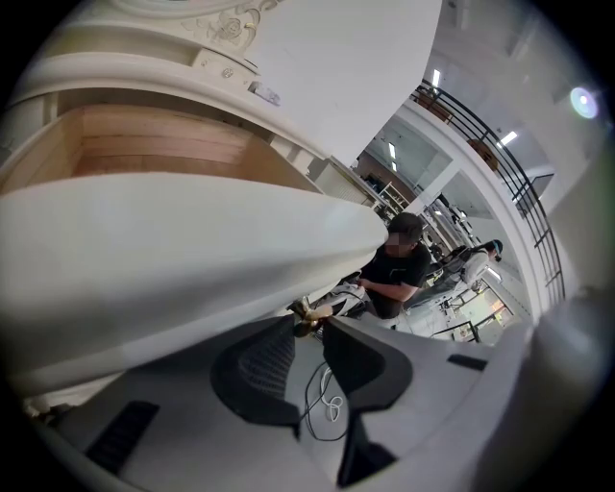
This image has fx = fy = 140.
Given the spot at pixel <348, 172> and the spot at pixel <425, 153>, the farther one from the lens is the spot at pixel <425, 153>.
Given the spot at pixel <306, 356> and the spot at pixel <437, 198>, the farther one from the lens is the spot at pixel <437, 198>.
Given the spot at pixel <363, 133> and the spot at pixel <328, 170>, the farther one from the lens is the spot at pixel <363, 133>.
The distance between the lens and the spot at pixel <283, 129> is 7.5 inches.
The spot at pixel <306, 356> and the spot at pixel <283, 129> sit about 37.9 inches from each other.
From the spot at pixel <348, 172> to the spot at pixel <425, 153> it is 169.6 inches.
